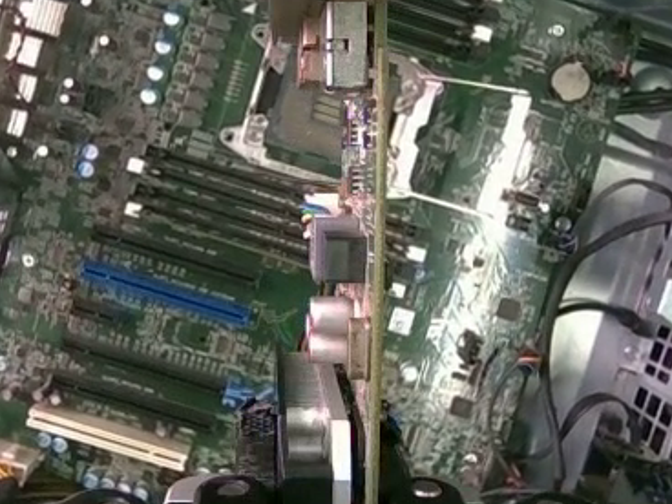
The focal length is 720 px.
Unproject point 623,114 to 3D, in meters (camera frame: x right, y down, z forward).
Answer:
(0.153, -0.074, 0.390)

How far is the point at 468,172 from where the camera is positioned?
379mm

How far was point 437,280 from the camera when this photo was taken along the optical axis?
15.11 inches

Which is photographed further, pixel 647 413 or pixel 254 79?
pixel 647 413

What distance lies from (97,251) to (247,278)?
3.14 inches

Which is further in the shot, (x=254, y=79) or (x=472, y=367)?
(x=472, y=367)

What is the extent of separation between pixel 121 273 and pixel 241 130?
0.319 feet

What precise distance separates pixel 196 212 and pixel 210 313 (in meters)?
0.053

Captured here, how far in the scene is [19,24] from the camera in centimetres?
32.2

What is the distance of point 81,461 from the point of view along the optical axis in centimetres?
38.1

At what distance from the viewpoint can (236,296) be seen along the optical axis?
14.81 inches

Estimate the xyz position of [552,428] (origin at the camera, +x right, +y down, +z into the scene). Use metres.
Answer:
(0.109, 0.089, 0.377)

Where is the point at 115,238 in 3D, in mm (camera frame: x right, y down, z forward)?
(-114, -7, 367)

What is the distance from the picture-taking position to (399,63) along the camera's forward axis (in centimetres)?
36.7

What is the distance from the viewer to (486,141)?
1.239 feet

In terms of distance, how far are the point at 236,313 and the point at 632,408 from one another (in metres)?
0.221

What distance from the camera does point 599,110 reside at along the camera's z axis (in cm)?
38.1

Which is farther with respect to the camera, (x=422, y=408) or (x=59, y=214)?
(x=422, y=408)

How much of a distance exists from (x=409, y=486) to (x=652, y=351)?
0.326 m

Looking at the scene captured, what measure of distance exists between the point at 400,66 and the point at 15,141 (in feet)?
0.658

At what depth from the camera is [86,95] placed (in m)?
0.351
